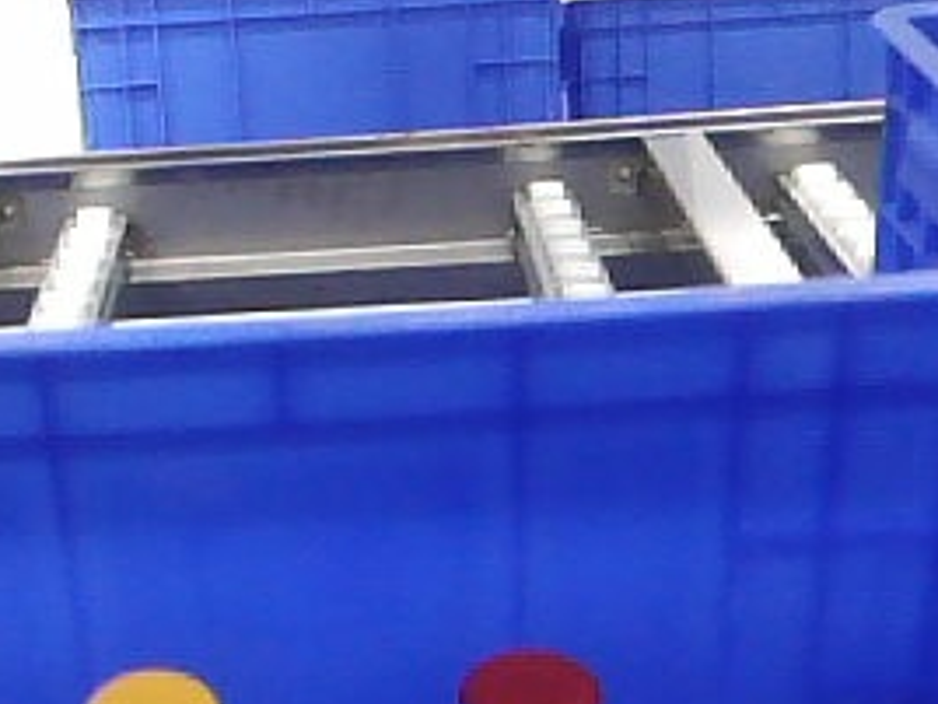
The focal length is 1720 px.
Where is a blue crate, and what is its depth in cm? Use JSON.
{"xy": [418, 47], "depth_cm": 152.3}
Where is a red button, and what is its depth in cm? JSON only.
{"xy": [533, 695], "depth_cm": 47.7}
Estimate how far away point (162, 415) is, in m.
0.510
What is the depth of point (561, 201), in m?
1.132
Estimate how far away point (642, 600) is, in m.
0.541
